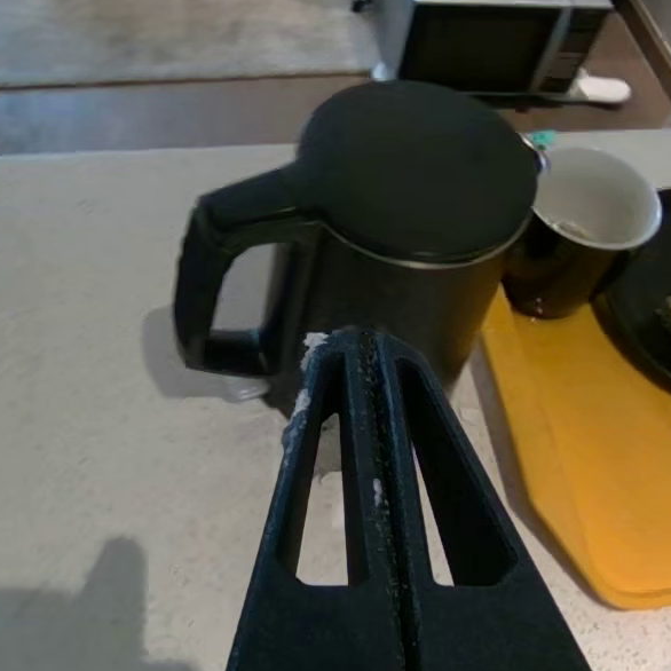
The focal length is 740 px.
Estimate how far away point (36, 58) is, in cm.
198.0
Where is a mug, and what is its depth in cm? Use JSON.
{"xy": [598, 204], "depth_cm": 51.4}
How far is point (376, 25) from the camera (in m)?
2.089
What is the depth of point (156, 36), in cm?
206.9
